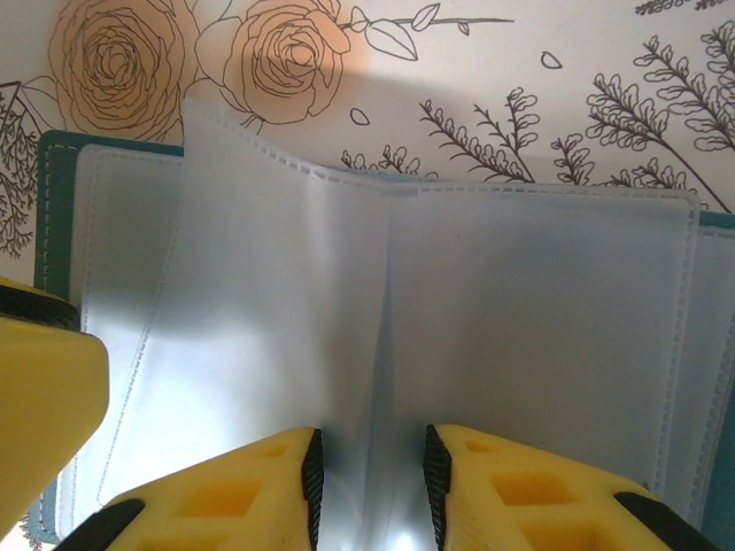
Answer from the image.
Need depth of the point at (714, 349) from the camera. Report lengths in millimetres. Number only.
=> 78
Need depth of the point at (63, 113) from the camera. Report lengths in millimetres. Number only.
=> 107
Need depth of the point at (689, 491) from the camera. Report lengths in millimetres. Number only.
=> 80
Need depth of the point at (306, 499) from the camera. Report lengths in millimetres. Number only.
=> 79
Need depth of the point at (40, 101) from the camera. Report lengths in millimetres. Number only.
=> 108
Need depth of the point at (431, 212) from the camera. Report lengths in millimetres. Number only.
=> 82
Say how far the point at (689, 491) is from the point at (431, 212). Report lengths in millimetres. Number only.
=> 68
